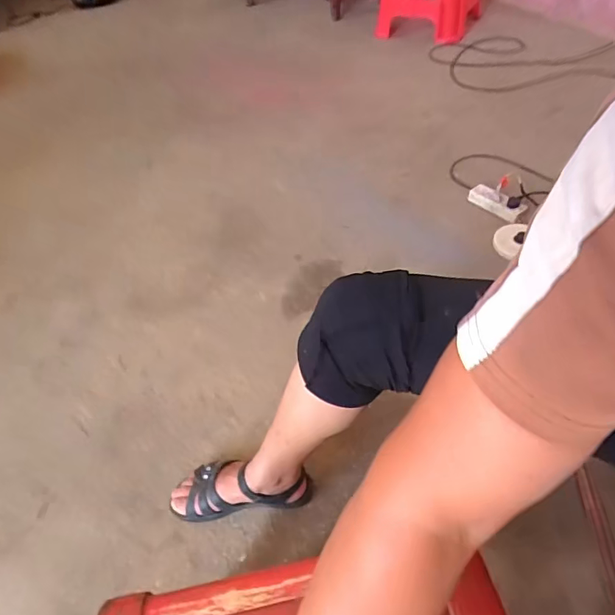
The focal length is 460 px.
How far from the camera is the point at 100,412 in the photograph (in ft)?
3.002

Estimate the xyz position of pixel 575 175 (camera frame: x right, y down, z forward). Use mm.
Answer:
(110, -54, 189)

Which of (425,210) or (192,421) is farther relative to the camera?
(425,210)

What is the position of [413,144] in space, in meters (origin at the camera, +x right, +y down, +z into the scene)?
(0.315, -0.487, 1.373)

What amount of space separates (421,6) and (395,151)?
0.843m

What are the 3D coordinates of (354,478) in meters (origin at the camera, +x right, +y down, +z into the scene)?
(0.078, 0.287, 0.775)

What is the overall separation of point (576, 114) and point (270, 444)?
4.822ft

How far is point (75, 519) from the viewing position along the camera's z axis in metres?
0.784

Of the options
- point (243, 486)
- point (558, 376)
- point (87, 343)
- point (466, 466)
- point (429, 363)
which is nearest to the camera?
point (558, 376)

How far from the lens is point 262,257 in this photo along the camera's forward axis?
1.152 m

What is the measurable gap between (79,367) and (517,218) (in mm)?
1068

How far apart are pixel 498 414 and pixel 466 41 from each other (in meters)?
1.898

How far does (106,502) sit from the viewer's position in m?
0.799

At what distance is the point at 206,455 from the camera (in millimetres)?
856

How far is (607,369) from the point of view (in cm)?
19.9

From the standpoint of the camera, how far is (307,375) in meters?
0.548

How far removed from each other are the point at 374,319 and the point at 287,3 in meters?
2.347

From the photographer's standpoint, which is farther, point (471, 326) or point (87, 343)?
point (87, 343)

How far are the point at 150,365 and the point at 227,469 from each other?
0.337 metres

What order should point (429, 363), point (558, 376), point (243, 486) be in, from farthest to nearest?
point (243, 486) → point (429, 363) → point (558, 376)

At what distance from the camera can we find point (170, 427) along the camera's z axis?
0.886m

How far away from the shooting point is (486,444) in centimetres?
23.6

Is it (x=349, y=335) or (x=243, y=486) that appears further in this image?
(x=243, y=486)
